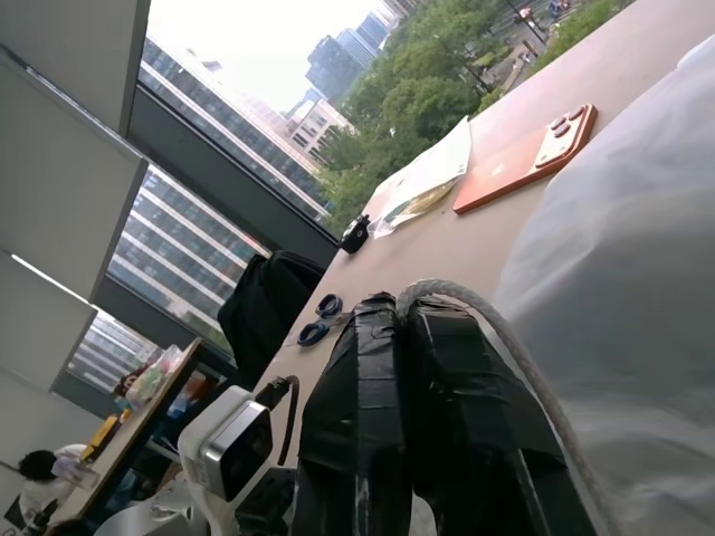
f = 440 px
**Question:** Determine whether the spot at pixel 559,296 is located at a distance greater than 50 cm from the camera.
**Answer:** Nope

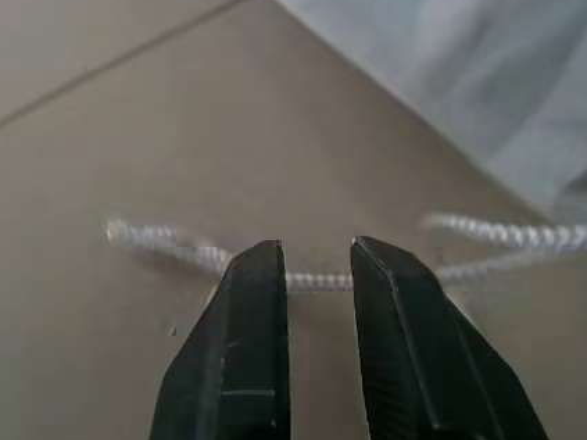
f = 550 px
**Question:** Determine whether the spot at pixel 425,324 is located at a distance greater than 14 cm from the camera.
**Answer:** Nope

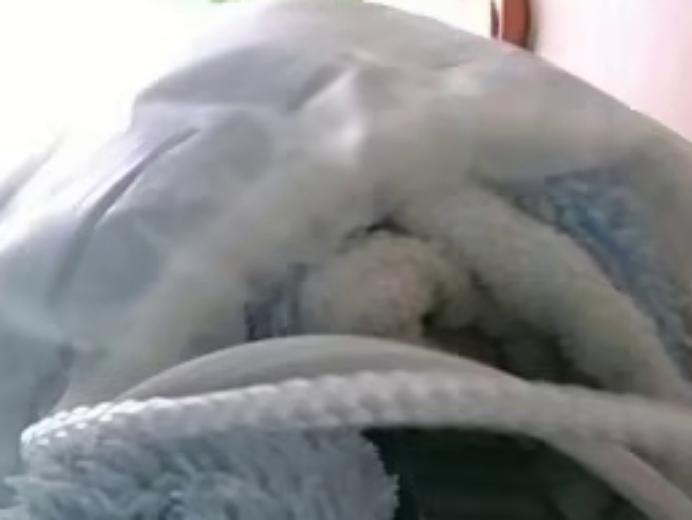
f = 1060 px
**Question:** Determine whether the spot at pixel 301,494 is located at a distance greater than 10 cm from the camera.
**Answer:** Nope

